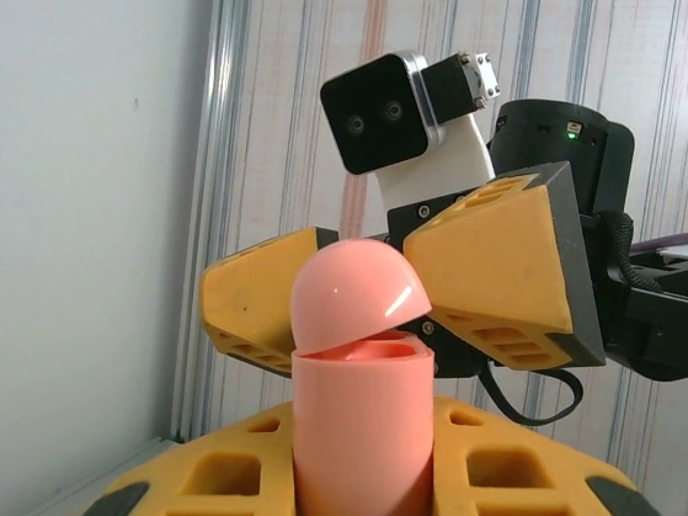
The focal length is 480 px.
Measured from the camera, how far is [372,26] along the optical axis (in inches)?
28.91

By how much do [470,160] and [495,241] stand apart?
3.59 inches

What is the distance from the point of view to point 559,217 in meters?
0.11

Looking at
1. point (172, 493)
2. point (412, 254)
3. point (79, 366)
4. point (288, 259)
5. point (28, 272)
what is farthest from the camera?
point (79, 366)

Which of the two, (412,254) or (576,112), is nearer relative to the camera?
(412,254)

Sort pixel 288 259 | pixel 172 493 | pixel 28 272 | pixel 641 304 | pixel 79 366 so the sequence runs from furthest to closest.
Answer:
pixel 79 366 → pixel 28 272 → pixel 641 304 → pixel 288 259 → pixel 172 493

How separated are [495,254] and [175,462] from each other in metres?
0.07

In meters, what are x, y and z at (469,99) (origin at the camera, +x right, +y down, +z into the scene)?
(0.048, -0.061, 0.180)

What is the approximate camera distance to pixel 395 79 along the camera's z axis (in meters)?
0.18

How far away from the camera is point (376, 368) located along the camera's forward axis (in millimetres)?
62

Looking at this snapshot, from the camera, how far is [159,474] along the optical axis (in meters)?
0.07

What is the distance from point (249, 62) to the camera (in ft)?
2.61

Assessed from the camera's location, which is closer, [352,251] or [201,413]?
[352,251]

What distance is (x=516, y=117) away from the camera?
24.2 centimetres

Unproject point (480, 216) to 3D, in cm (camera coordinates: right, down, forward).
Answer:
(3.0, -0.9, 10.5)

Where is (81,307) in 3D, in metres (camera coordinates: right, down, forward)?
(-0.369, 0.069, 0.683)

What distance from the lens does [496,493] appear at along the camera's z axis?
5.9cm

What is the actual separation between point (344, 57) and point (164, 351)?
0.59 metres

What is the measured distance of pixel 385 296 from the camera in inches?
2.74

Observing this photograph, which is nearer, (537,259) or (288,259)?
(537,259)

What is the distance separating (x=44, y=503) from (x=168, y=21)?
0.72m

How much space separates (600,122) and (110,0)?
26.00 inches
